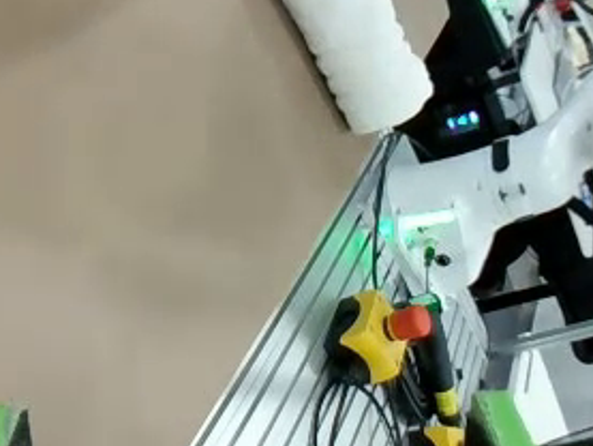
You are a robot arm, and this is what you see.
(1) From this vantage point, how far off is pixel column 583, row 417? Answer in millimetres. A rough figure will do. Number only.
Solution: 2797
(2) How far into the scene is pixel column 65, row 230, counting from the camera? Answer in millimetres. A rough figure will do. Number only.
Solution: 373
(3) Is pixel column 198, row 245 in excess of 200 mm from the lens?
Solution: Yes
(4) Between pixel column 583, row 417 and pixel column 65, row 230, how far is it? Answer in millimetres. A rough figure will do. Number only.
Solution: 2815
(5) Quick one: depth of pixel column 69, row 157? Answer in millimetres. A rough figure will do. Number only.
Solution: 388
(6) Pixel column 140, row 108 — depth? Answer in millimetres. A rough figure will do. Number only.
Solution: 448
